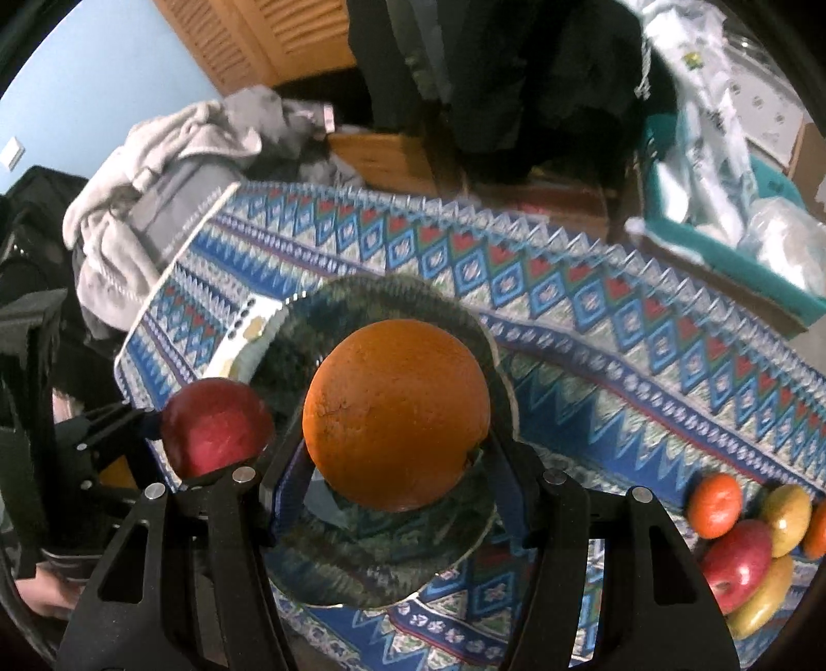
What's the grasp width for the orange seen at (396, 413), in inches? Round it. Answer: About 2 in, judging by the image.
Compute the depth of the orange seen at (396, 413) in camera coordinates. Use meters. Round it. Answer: Somewhere near 0.08 m.
